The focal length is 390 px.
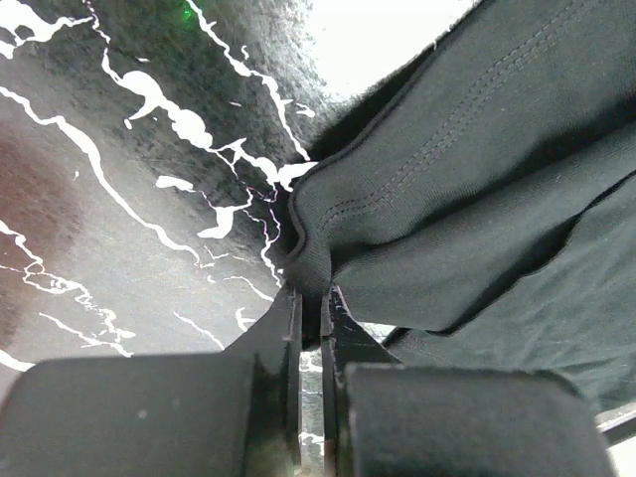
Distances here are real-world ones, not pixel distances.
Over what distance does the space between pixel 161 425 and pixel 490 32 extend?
0.407ft

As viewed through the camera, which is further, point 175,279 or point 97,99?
point 175,279

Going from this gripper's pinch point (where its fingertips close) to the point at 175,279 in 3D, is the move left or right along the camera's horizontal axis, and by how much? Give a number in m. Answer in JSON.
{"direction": "left", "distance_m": 0.053}

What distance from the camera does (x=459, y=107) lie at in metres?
0.119

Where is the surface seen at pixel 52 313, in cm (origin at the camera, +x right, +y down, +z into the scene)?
(-10.2, 2.7, 14.7)

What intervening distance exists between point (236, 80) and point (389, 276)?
0.086 m

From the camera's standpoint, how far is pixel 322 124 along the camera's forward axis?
0.121 metres

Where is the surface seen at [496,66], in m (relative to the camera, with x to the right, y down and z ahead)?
(0.053, -0.052, 0.114)

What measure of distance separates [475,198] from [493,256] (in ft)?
0.079

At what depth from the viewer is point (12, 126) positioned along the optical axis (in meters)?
0.108

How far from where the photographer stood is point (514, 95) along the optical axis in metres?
0.119

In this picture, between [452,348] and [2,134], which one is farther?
[452,348]

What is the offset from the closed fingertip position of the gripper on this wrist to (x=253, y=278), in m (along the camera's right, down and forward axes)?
(-0.024, -0.005, 0.003)

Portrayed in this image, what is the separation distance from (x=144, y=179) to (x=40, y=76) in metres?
0.037

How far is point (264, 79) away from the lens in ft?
0.363

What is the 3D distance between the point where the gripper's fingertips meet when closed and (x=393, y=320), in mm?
38

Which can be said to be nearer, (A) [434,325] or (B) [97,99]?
(B) [97,99]

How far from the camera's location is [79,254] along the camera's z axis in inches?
5.28

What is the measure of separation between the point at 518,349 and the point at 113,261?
0.179 meters

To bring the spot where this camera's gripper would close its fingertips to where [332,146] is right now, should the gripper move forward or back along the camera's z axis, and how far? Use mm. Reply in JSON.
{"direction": "back", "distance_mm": 24}

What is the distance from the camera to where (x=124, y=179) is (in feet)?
0.398

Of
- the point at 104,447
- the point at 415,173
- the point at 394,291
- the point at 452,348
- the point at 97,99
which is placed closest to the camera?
the point at 104,447

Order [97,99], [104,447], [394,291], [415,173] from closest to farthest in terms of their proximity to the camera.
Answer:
[104,447], [97,99], [415,173], [394,291]

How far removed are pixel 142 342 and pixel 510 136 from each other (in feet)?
0.530

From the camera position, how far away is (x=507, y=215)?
5.19 inches

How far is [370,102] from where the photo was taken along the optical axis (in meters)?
0.119

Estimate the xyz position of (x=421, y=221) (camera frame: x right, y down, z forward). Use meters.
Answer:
(0.037, -0.008, 0.139)
